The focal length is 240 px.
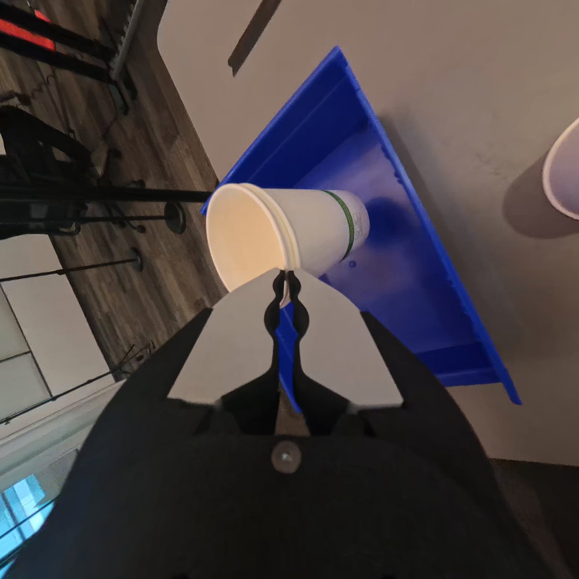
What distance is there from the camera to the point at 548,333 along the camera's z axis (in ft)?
0.730

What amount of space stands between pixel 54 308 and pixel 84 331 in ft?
1.679

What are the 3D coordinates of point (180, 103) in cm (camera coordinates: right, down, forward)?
(-66.1, -112.6, 146.9)

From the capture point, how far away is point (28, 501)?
300.0 centimetres

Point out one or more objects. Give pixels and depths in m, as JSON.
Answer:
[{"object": "blue bin", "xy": [407, 282], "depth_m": 0.278}]

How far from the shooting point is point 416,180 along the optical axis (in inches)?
9.87

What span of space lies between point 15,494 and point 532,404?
5.047m

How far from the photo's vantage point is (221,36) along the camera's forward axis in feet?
1.107

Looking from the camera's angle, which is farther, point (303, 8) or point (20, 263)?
point (20, 263)

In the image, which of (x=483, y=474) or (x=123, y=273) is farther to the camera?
(x=123, y=273)

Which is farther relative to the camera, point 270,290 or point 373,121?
point 373,121

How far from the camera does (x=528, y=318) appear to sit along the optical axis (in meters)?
0.228

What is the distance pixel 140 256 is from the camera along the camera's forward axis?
230.4 centimetres

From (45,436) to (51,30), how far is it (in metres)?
4.068

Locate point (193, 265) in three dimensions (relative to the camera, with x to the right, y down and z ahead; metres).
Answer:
(-0.728, -0.182, 1.841)

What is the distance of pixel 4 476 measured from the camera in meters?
2.726

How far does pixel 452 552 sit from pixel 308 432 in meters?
1.697

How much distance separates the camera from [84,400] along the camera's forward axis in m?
3.425
